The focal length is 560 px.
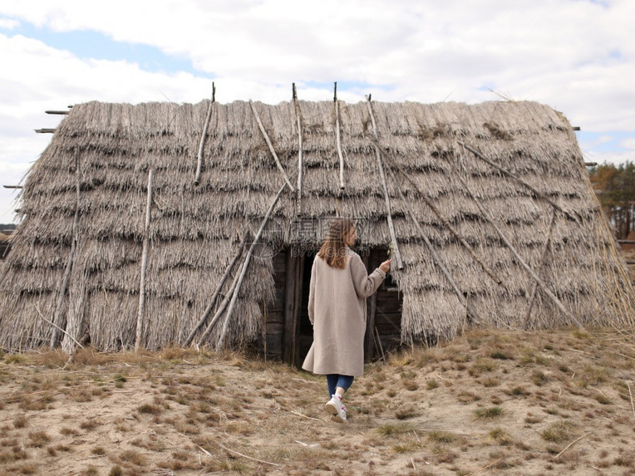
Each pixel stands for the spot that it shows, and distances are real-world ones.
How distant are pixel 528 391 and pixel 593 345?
226 centimetres

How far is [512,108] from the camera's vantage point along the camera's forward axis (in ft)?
37.3

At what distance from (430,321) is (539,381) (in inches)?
88.3

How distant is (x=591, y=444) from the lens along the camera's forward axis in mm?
4670

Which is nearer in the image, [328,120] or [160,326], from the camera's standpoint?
[160,326]

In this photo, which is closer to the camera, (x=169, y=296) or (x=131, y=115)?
(x=169, y=296)

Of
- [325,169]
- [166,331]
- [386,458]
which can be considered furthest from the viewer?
[325,169]

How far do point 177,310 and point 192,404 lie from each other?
288 centimetres

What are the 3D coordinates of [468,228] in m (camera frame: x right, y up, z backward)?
(2.47, 0.15, -9.26)

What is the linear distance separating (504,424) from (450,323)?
3088 mm

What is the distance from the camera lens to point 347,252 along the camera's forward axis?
5389 millimetres

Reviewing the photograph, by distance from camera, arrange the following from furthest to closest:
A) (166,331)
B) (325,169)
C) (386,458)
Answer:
(325,169) → (166,331) → (386,458)

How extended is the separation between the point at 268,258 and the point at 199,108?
3743mm

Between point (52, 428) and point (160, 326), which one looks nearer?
point (52, 428)

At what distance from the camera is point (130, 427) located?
4775mm

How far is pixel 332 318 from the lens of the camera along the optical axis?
540 centimetres

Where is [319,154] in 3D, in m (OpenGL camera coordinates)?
(0.04, 1.47, -9.87)

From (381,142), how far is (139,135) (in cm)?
438

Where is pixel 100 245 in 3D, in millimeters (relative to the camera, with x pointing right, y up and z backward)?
(-3363, -115, -8632)

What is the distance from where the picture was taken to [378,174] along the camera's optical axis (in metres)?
9.70

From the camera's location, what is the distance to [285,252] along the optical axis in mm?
9304

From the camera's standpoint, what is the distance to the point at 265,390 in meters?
6.55

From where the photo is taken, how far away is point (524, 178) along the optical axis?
1006 cm
